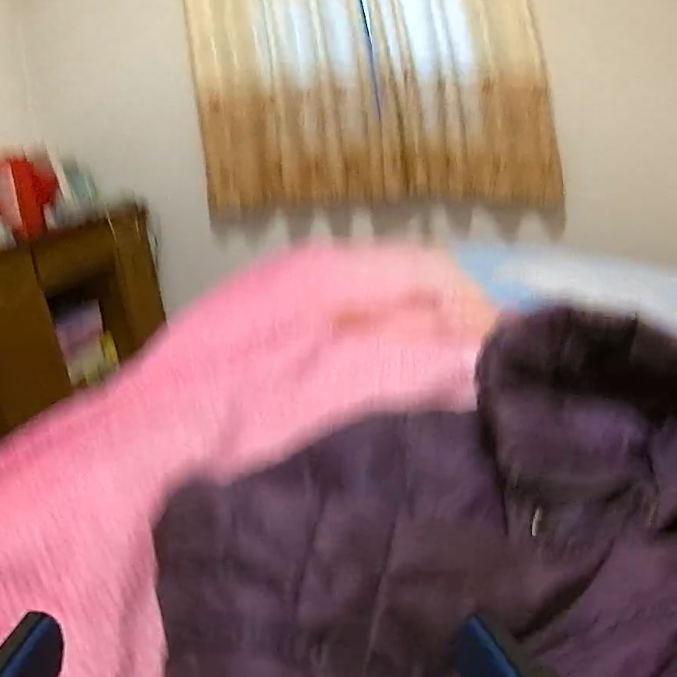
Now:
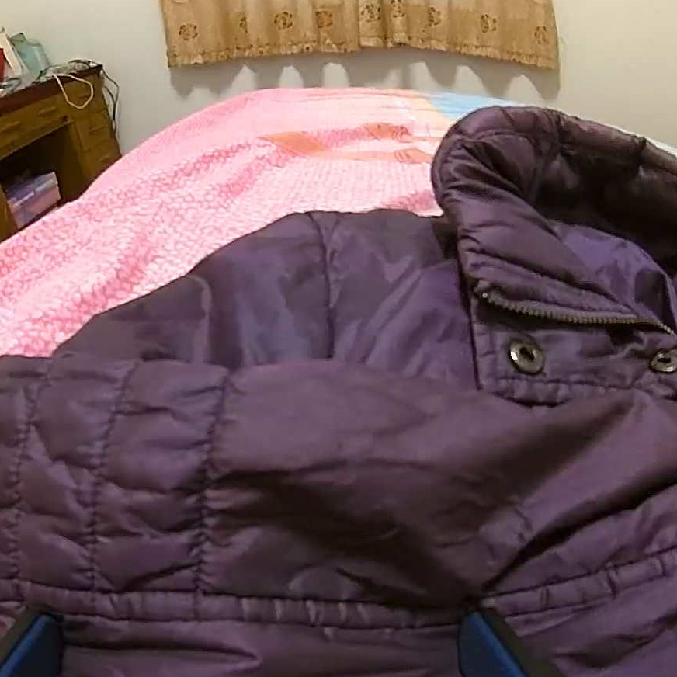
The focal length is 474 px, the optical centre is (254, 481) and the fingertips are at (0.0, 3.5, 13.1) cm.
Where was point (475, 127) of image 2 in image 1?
[506, 340]
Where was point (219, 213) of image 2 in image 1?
[292, 388]
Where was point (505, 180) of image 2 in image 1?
[528, 381]
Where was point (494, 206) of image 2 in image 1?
[520, 405]
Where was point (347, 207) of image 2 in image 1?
[400, 391]
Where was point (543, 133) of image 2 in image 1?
[557, 329]
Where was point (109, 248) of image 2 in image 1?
[206, 413]
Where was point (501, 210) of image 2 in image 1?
[525, 409]
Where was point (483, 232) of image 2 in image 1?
[513, 430]
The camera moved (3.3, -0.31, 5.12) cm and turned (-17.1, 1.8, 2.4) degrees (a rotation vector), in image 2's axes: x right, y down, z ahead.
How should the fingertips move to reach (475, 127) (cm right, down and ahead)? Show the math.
Match in image 1: (506, 340)
Lens distortion: too large to triangulate
Depth by eye ~ 15.7 cm
Right of the camera ~ 10.4 cm
Down from the camera ~ -16.6 cm
From the fingertips = (right, down, depth) - fingertips = (10.4, -16.6, 15.7) - (0.0, 3.5, 13.1) = (10.4, -20.1, 2.6) cm
Between the fingers? no
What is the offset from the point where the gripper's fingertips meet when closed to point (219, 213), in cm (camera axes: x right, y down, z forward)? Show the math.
Match in image 1: (292, 388)
Lens distortion: too large to triangulate
Depth by eye ~ 23.7 cm
Right of the camera ~ -2.0 cm
Down from the camera ~ -15.2 cm
From the fingertips = (right, down, depth) - fingertips = (-2.0, -15.2, 23.7) - (0.0, 3.5, 13.1) = (-2.0, -18.7, 10.6) cm
Between the fingers? no
